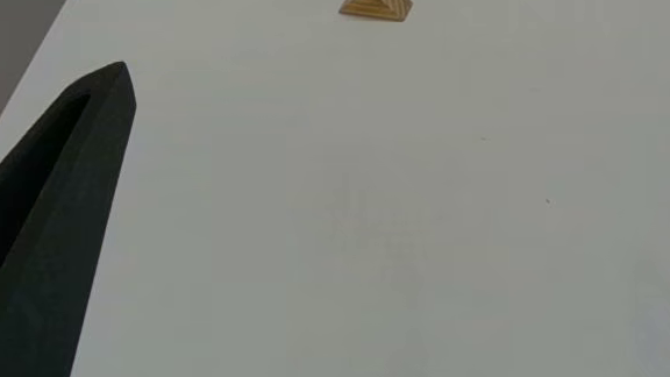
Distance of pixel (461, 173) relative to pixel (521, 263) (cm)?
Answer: approximately 6.5 cm
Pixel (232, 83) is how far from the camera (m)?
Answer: approximately 0.473 m
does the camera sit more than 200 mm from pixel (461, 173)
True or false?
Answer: true
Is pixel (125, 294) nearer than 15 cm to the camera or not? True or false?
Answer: false
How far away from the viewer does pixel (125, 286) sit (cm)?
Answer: approximately 37.0 cm
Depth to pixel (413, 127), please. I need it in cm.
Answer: approximately 42.9 cm
